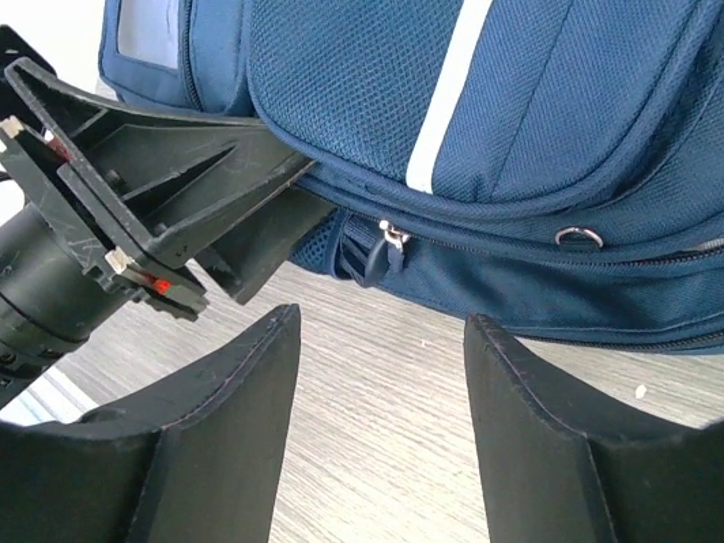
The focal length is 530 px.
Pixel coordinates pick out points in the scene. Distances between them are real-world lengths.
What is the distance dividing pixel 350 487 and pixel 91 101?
0.820 feet

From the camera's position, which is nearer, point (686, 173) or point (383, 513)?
point (686, 173)

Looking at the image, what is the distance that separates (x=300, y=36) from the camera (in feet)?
0.576

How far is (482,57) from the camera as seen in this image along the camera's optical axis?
0.139 metres

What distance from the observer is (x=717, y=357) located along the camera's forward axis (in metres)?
0.210

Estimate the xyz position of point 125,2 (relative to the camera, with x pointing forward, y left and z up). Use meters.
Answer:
(0.279, 0.123, 0.141)

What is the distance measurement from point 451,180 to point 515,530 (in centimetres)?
9.0

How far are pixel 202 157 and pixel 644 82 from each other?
0.500 ft

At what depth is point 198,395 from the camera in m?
0.088

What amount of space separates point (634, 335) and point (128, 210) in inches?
7.34

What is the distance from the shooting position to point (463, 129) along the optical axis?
0.473ft

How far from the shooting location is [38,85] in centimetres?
21.0

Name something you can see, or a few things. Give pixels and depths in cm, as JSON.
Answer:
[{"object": "bag", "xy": [565, 97], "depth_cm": 12.7}]

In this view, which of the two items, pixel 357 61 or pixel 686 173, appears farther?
pixel 357 61

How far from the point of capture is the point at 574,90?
0.412 feet

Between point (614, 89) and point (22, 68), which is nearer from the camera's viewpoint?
point (614, 89)

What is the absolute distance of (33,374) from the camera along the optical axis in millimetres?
232

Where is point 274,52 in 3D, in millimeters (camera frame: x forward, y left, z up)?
(182, 30, 75)
